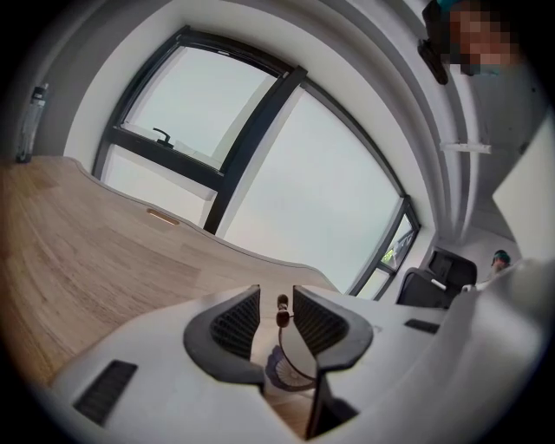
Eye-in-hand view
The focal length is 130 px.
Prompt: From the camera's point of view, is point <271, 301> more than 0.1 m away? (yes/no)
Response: Yes

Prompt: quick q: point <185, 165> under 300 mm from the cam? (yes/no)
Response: No

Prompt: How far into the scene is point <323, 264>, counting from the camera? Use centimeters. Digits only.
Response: 113.7

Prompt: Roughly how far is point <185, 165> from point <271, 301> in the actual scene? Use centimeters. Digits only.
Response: 77.3

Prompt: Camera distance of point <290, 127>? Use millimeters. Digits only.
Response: 741

